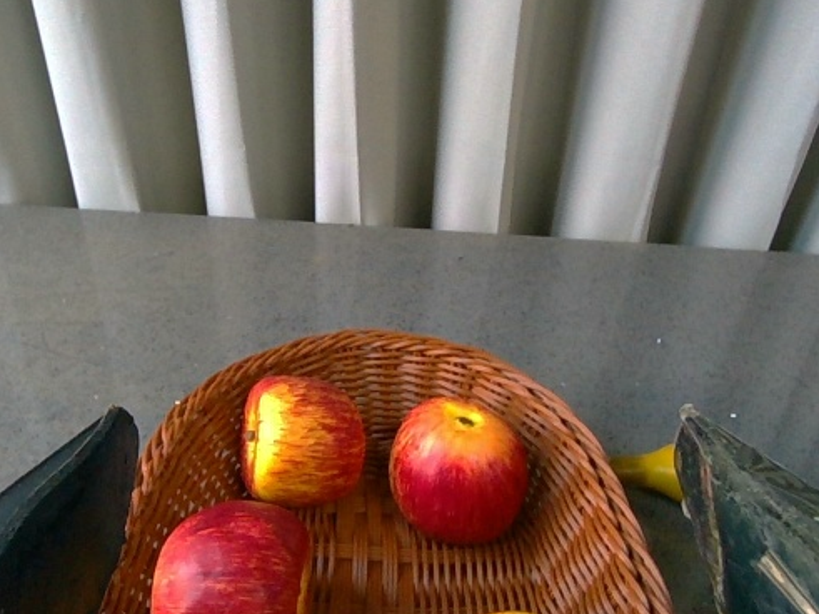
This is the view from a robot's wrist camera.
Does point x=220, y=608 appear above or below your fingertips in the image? Below.
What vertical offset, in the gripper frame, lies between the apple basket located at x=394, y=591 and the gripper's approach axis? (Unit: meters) down by 0.220
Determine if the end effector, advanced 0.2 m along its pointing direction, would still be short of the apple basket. No.
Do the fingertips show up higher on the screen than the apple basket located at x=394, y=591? Yes.
